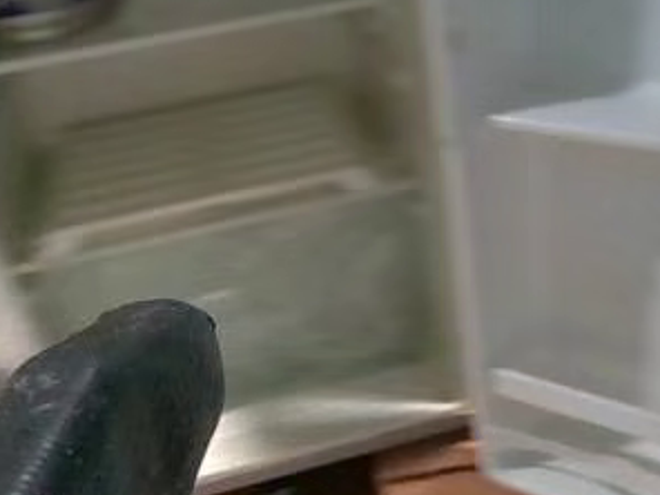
How far does pixel x=464, y=175 lie from the point of view of this shot?
1: 297.1 centimetres
2: 136.8 centimetres
3: 63.0 centimetres
4: 29.0 centimetres
-> 3
How far does pixel x=598, y=415 lie from the point of view of this shot?
1: 70.6 centimetres
2: 141.4 centimetres
3: 35.3 centimetres
-> 1
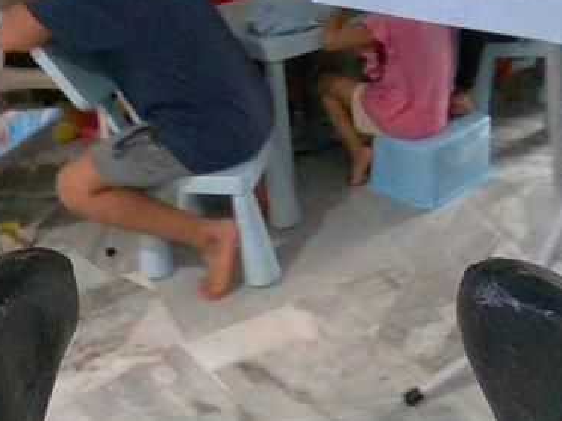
How far does pixel x=174, y=362 lie from the point of view of this shot?
1: 121.3 centimetres
2: 31.5 centimetres
3: 61.8 centimetres
4: 16.0 centimetres
-> 1
How far does pixel x=550, y=385 lie from the point of view of this shot?
1: 3.6 centimetres
2: 7.8 centimetres
-> 2
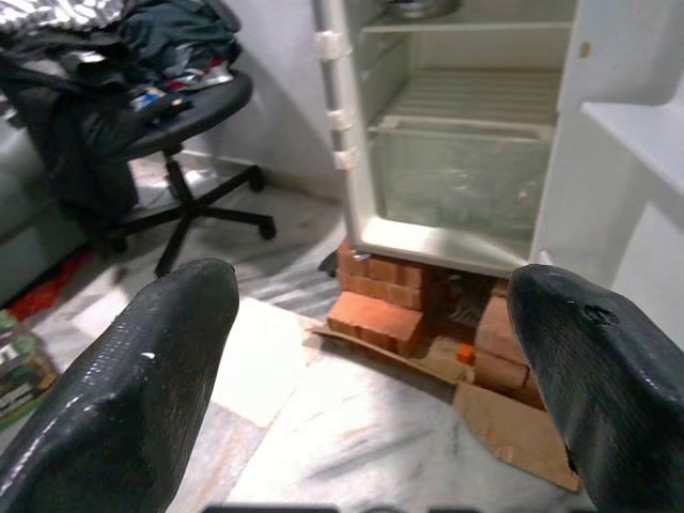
How far does pixel x=386, y=446 lie from the point of view of this shot?
1: 52.4 centimetres
2: 84.1 centimetres
-> 2
How far does pixel x=93, y=39 lie from the point of view of this shot?
1: 577.5 centimetres
2: 177.0 centimetres
3: 319.7 centimetres
4: 98.0 centimetres
-> 4
